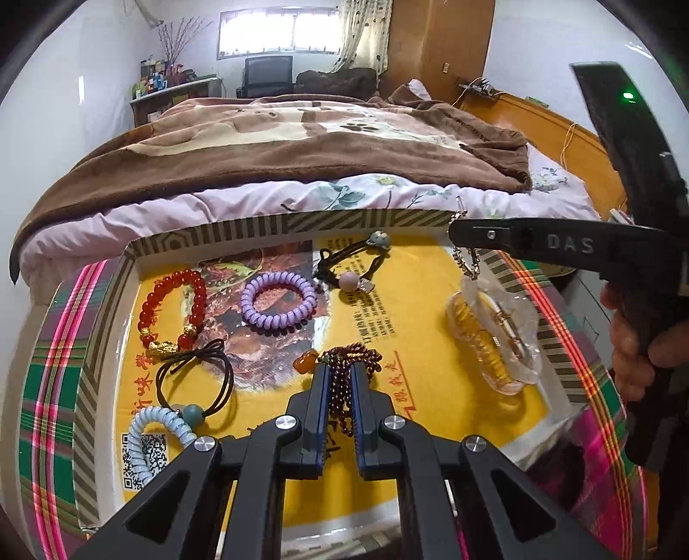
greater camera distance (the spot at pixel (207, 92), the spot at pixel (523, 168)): the spot at pixel (207, 92)
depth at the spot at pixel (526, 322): 0.15 metres
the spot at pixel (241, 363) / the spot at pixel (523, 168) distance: 1.08 metres
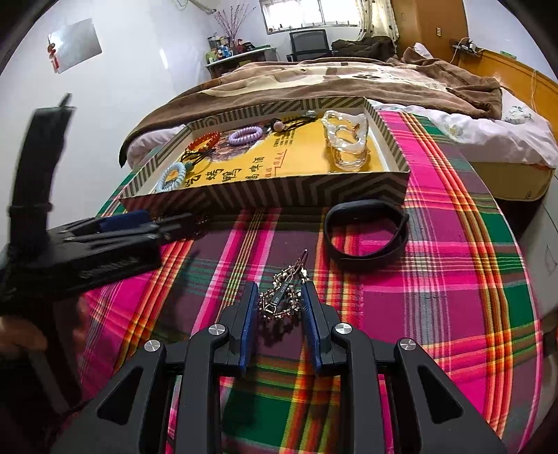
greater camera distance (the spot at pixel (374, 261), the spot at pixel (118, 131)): the spot at pixel (118, 131)
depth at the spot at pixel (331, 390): 0.09 metres
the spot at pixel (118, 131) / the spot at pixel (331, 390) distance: 1.71 metres
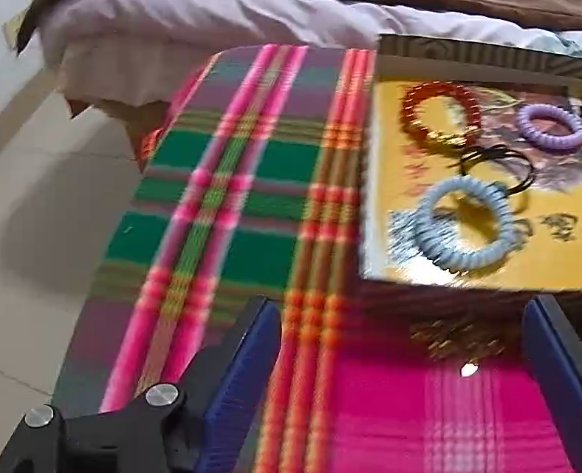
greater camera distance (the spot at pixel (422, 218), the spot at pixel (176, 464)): the spot at pixel (422, 218)
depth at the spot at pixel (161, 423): 0.08 metres
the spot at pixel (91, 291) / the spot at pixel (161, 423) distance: 0.18 metres
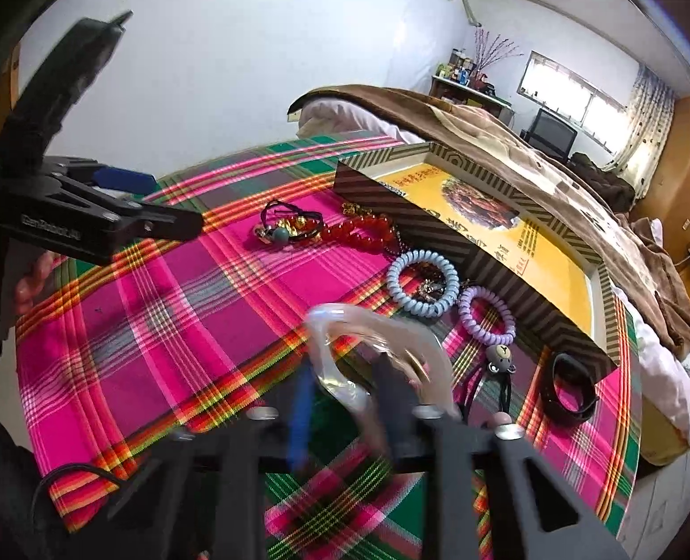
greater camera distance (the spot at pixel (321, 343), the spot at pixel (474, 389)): the spot at pixel (474, 389)
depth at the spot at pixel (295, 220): 0.21 metres
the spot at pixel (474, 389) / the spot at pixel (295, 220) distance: 0.18 metres
